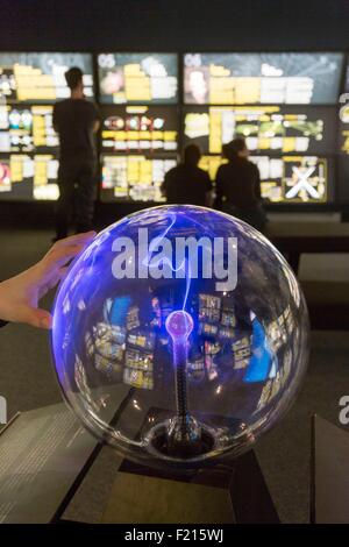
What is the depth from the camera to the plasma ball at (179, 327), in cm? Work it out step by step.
Opposite edges: (179, 310), (179, 340)
Physical size across the view ≈ 3.0 cm
Size in the image = 340 − 310 = 30 px
Focal length ≈ 580 px
Depth = focal length × physical size / size in the image = 580 × 3.0 / 30 = 58.0 cm
